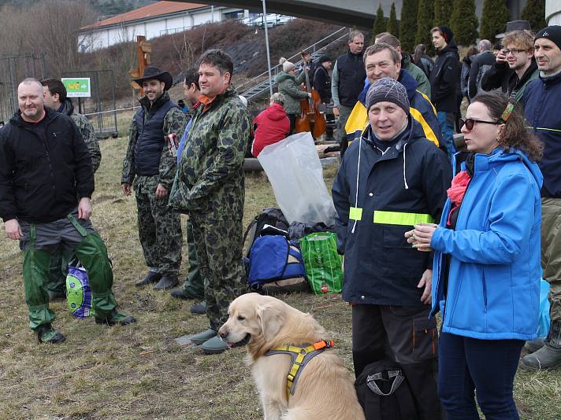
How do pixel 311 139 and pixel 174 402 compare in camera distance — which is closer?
pixel 174 402

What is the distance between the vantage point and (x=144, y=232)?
743 cm

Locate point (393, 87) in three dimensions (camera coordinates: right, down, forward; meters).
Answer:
(0.59, -0.63, 3.40)

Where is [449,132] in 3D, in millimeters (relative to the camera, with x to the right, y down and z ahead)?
(2587, -1188, 10038)

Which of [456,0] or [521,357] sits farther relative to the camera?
[456,0]

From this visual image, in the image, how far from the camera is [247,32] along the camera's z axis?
1993 inches

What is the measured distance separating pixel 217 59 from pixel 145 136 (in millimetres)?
2190

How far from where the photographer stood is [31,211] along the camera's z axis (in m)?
5.66

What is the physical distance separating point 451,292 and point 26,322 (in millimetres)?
4976

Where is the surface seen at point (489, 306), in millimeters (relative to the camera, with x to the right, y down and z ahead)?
(891, 411, 2792)

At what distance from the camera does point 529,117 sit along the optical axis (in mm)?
4373

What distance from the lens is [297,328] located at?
3.72m

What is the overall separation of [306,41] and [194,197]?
41.6 m

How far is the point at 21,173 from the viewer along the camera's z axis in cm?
566

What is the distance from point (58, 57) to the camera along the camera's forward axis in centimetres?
5028

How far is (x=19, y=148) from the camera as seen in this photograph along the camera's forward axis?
18.4 feet

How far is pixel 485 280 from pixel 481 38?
20.1m

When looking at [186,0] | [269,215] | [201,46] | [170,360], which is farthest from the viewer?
[201,46]

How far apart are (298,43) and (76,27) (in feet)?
63.3

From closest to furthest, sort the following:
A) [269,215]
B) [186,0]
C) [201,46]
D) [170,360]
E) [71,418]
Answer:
[71,418] < [170,360] < [269,215] < [186,0] < [201,46]

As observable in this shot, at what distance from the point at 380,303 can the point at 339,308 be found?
272 centimetres

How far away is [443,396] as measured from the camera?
3029 mm

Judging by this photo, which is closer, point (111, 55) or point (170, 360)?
point (170, 360)
